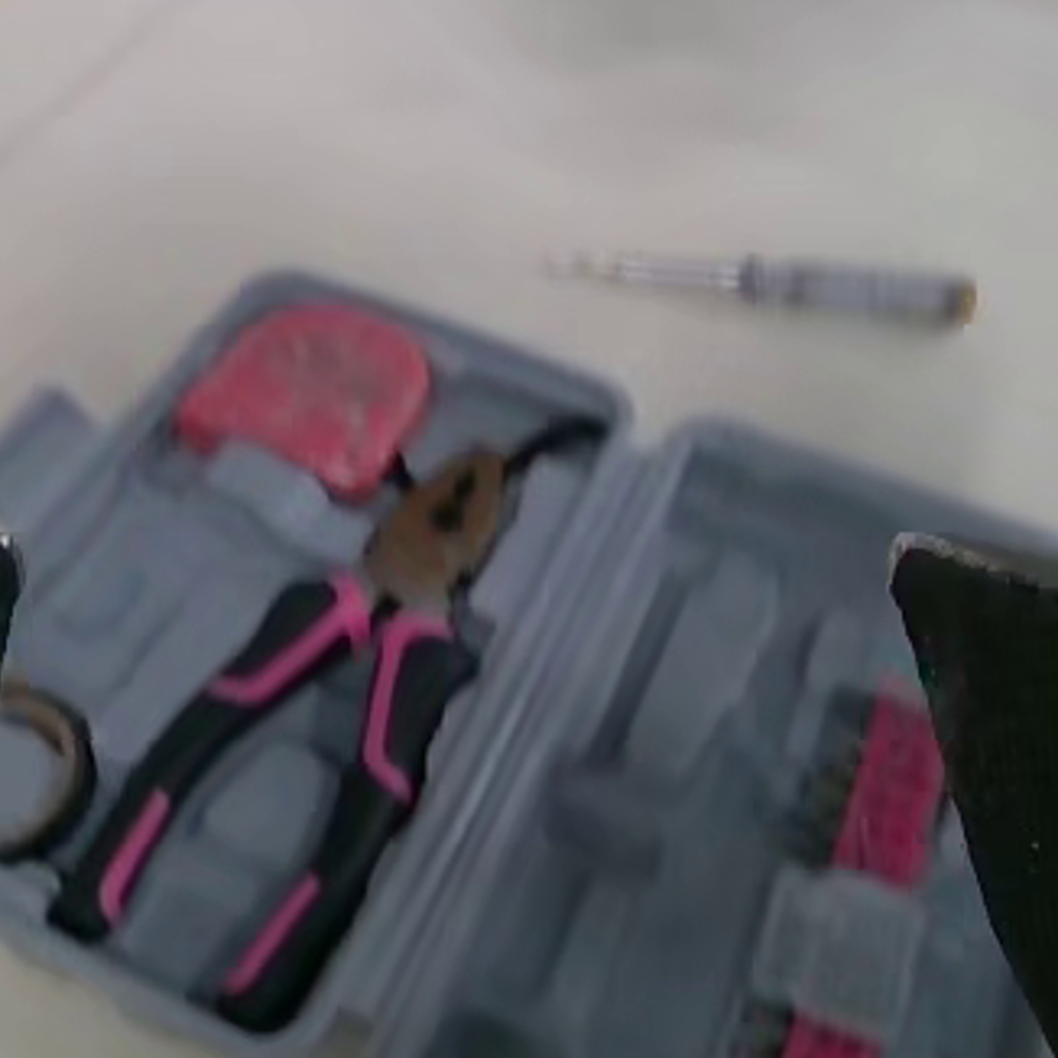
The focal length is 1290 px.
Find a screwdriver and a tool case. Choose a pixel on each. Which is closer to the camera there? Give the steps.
Screwdriver: pixel (929, 300), depth ≈ 39.8 cm
Tool case: pixel (595, 903), depth ≈ 26.5 cm
Depths: 26.5 < 39.8
Closer: tool case
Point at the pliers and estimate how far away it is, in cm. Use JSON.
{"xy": [410, 579], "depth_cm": 30.9}
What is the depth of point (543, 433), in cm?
34.5
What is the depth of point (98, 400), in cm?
36.7
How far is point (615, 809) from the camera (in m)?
0.277
